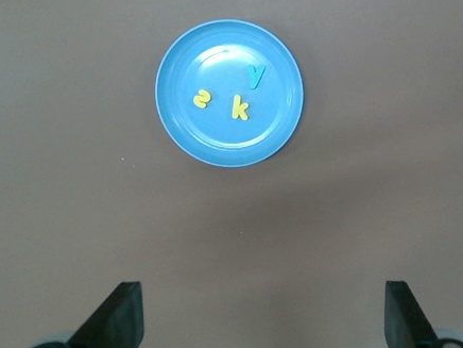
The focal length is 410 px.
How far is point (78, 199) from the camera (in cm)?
59.8
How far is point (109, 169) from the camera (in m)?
0.591
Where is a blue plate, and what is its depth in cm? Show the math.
Location: (187, 61)
Endpoints: (155, 93), (304, 93)
Size in pixels = 304 - 155 = 149 px
Actual size ≈ 20.0 cm
Distance from the camera = focal length · actual size / size in pixels = 410 · 20.0 / 149 = 55.0 cm
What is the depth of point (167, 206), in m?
0.603
